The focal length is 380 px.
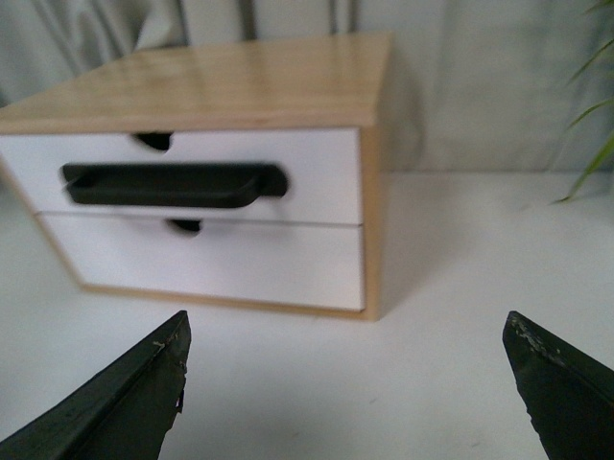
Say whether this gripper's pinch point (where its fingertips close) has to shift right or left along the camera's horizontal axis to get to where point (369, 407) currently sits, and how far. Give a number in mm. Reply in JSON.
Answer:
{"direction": "right", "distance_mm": 41}

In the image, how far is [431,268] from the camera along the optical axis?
41.6 centimetres

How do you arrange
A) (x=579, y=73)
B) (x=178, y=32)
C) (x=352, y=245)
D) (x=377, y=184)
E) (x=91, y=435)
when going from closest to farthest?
(x=91, y=435) < (x=377, y=184) < (x=352, y=245) < (x=579, y=73) < (x=178, y=32)

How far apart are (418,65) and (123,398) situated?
506 millimetres

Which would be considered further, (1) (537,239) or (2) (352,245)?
(1) (537,239)

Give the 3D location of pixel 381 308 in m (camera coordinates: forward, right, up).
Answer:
(0.379, 0.073, -0.073)

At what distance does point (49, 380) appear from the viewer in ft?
1.168

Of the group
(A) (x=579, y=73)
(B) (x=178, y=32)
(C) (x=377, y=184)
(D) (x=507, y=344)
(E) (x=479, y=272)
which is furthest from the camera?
(B) (x=178, y=32)

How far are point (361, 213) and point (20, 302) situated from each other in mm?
425

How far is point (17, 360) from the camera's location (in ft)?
1.246

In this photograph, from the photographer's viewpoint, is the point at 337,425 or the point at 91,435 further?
the point at 337,425

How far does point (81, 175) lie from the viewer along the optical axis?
323 mm

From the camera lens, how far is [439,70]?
47.9 centimetres

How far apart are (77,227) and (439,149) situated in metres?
0.469

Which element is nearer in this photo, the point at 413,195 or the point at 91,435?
the point at 91,435

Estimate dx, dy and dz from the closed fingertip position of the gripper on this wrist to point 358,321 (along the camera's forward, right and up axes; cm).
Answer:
(26.8, 4.1, -6.2)

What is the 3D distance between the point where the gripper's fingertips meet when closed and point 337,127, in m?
0.175

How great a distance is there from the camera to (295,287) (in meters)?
0.359

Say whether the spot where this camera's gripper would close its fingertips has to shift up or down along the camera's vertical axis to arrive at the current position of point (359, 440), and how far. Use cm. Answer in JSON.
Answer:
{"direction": "down", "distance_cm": 13.0}

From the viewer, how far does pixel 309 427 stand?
0.964ft

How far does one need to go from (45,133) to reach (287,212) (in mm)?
210

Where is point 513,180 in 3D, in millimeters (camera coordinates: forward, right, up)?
(537, 292, 76)

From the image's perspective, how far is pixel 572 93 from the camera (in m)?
0.465

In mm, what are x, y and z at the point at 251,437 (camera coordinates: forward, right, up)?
(293, -43, -157)

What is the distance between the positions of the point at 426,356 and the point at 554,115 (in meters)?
0.372

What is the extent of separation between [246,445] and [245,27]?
471 millimetres

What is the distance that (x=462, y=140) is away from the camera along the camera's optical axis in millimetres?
536
